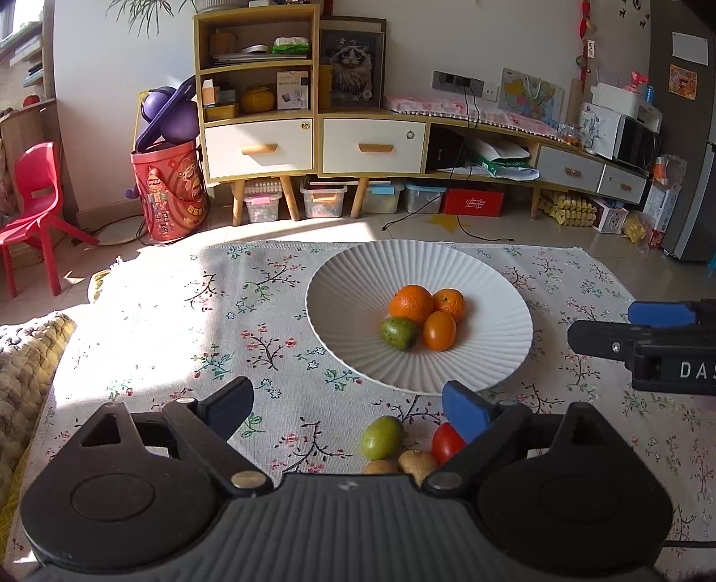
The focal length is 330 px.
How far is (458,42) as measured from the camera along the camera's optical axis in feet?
3.379

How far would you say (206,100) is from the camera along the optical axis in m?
0.848

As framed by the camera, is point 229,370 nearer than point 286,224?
Yes

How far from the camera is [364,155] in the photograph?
106.7 centimetres

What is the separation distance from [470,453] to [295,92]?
123.8 cm

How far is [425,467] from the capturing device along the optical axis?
0.195 meters

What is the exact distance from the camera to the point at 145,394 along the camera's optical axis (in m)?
0.239

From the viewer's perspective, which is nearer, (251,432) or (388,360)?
(251,432)

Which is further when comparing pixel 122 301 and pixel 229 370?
pixel 122 301

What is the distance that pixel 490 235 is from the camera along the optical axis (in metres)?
1.224

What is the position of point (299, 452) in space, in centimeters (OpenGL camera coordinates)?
(-3.4, -10.3, -21.7)

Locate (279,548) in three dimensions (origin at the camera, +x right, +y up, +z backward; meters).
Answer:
(-0.011, -0.039, -0.042)

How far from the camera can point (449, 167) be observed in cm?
118.0

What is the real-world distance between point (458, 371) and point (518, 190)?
1480 millimetres

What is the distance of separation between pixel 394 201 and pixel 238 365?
1125mm

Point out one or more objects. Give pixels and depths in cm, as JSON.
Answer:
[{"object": "green fruit", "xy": [381, 437], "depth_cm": 21.0}]

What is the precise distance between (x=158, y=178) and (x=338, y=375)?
3.478 feet

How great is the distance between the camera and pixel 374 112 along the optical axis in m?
1.028
